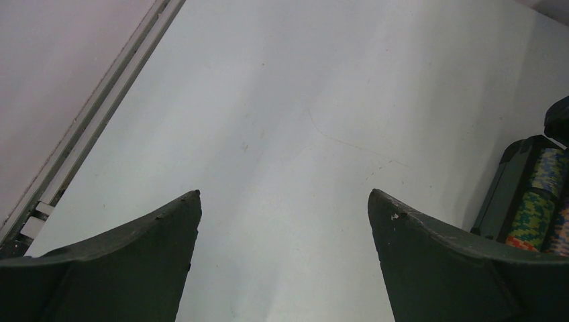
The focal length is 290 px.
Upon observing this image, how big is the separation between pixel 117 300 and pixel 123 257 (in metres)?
0.011

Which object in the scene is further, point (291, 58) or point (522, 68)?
point (522, 68)

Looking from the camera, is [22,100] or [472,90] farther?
[472,90]

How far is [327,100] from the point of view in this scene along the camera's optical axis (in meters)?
0.419

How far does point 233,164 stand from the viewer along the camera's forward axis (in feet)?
1.239

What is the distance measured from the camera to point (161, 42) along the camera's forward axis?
40.2 centimetres

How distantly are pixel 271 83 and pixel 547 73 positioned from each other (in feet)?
1.583

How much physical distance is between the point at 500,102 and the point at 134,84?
1.829 ft

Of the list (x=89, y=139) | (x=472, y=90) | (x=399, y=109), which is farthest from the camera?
(x=472, y=90)

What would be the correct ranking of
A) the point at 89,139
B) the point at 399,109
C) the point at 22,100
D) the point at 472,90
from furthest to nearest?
1. the point at 472,90
2. the point at 399,109
3. the point at 89,139
4. the point at 22,100

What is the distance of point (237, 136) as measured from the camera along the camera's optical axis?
387 millimetres

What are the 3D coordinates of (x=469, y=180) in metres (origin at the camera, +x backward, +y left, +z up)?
(-0.425, -0.271, -0.028)

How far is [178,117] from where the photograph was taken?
381mm

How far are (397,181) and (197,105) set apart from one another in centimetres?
29.6

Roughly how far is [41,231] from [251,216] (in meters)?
0.240

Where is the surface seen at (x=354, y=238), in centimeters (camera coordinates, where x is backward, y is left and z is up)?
(-38.0, -9.0, -10.2)

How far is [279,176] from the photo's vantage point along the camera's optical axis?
0.383m

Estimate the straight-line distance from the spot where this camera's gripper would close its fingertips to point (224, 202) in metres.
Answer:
0.232

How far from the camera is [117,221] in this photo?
0.342m

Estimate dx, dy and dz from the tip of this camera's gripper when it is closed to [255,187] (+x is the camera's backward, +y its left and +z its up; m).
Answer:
(-0.226, 0.039, -0.015)

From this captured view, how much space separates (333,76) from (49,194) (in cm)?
40.7

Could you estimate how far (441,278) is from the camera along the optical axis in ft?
0.260

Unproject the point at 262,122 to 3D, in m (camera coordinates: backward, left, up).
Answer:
(-0.397, 0.034, 0.053)

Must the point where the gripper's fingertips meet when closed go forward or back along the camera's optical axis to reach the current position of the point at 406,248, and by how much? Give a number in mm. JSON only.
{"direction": "back", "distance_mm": 47}

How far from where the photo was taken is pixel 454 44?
1.572ft

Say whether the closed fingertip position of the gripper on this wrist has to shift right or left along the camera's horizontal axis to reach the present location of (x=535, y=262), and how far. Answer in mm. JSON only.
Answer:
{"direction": "right", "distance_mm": 46}
